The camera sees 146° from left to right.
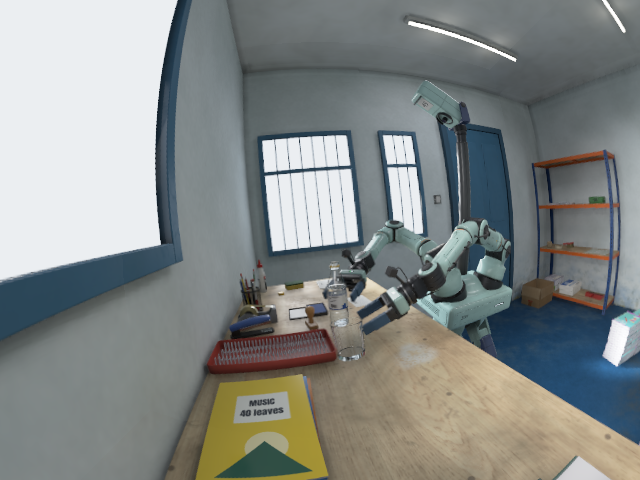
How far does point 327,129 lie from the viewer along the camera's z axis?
1981mm

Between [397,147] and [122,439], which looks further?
[397,147]

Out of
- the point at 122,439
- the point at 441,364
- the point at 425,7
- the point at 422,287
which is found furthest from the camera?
the point at 425,7

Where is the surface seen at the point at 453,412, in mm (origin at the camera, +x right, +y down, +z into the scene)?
(234, 302, 325)

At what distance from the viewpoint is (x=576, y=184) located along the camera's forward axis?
1.89 m

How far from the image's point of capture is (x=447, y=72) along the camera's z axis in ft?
6.33

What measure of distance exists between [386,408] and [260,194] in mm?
1798

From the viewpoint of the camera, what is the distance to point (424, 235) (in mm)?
2139

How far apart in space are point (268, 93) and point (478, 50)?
1.93m

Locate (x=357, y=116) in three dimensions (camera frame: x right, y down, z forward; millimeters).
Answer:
(329, -1083, 2011)

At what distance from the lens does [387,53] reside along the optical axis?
1.70m

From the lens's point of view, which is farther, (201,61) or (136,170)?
(201,61)

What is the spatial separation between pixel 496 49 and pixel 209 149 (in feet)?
7.78

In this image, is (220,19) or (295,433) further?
(220,19)

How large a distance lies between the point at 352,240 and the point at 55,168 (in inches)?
78.55

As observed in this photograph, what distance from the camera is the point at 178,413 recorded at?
1.112 feet

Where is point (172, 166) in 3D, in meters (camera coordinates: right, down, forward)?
(-0.297, -0.148, 0.433)

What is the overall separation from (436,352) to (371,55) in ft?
7.32

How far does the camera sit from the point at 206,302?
0.66 metres

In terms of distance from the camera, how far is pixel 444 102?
0.81m

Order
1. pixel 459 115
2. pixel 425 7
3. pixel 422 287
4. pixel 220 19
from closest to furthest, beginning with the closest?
pixel 422 287, pixel 459 115, pixel 220 19, pixel 425 7

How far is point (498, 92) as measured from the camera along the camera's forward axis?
217.1cm

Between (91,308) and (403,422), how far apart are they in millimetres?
492
